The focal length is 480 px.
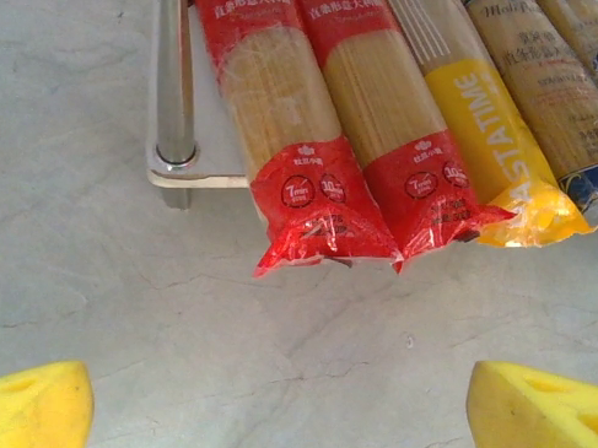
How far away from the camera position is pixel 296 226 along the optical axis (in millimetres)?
273

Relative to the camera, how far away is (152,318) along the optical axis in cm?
33.5

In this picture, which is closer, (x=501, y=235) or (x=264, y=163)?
(x=264, y=163)

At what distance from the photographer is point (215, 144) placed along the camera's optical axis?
1.089ft

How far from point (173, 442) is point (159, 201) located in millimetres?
174

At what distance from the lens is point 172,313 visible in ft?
1.115

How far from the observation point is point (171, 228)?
0.368 metres

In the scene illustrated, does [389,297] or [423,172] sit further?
[389,297]

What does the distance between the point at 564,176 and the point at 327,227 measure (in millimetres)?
204

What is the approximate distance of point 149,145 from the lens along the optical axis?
0.324m

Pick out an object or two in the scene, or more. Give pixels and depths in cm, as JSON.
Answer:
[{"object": "chrome shelf leg", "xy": [176, 44], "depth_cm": 22.7}]

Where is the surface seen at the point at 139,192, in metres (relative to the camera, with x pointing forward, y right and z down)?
(0.376, -0.126, -0.025)

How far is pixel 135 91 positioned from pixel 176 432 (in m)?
0.283

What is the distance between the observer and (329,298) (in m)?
0.370

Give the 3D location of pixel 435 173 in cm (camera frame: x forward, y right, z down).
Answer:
(30.1, 8.4, -3.1)

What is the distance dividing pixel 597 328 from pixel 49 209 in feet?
1.468

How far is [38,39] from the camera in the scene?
42.1 centimetres

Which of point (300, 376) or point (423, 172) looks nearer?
point (423, 172)
